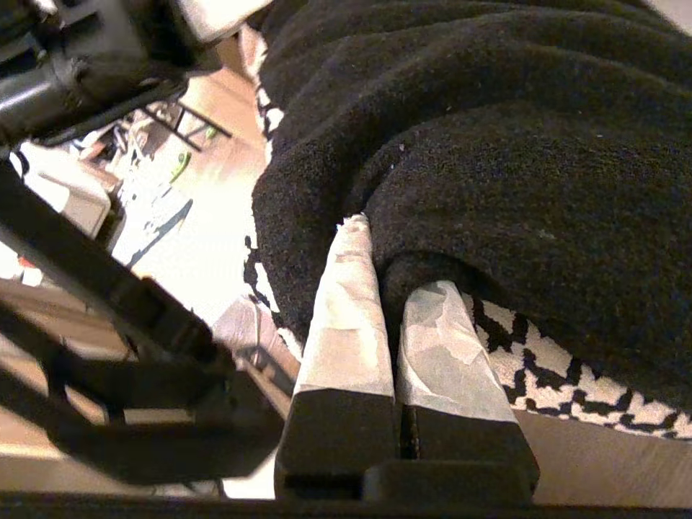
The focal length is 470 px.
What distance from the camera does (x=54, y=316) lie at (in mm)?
1335

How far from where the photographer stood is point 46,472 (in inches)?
43.44

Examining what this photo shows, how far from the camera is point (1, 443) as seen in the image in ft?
3.411

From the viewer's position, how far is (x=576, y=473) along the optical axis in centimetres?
75.3

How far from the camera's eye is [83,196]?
3.579 m

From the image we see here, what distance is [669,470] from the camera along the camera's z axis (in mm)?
670

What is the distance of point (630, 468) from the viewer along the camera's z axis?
2.311ft
